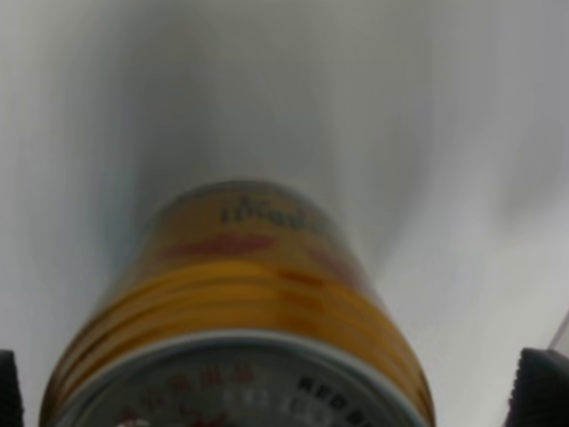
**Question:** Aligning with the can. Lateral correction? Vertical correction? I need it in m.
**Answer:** 0.005 m to the left / 0.023 m up.

